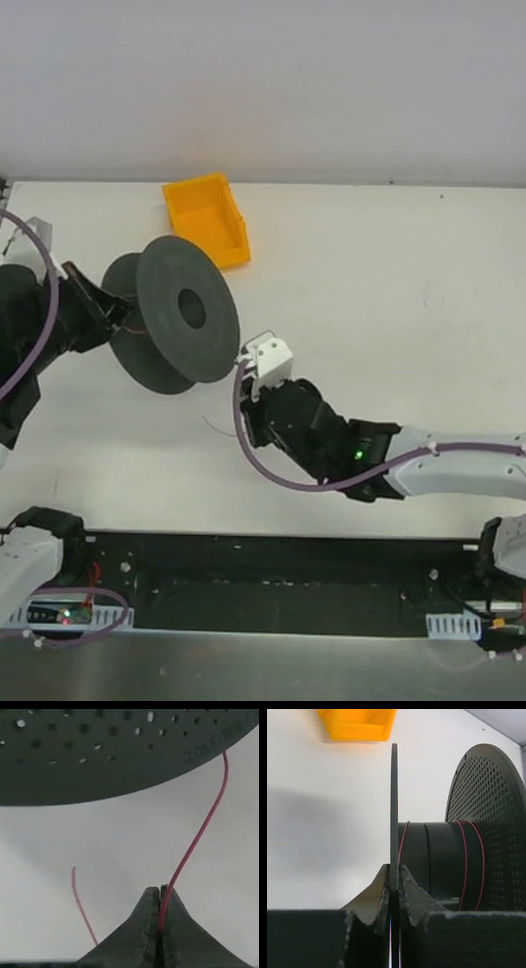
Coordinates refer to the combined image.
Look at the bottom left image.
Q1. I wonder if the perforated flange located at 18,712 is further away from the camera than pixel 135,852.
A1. No.

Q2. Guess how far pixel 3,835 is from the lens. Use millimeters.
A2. That's 311 mm.

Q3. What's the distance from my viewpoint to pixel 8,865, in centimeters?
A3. Estimated at 30.1 cm.

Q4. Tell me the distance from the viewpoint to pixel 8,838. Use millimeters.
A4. Approximately 309 mm.

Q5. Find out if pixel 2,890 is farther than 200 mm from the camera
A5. Yes.

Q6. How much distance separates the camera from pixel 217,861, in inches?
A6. Estimated at 10.7 in.

